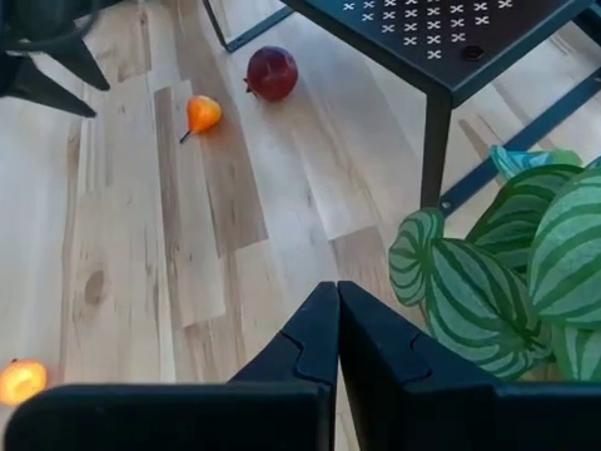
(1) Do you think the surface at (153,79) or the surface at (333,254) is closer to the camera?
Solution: surface at (333,254)
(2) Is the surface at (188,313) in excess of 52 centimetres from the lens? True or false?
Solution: false
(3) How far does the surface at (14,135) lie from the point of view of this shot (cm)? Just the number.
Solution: 47.2
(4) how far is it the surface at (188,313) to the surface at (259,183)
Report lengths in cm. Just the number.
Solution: 12.4
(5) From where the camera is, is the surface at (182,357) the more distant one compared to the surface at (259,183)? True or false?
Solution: false
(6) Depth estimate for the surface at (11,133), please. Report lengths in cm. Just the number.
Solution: 47.6
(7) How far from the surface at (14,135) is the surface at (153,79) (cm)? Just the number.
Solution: 17.6
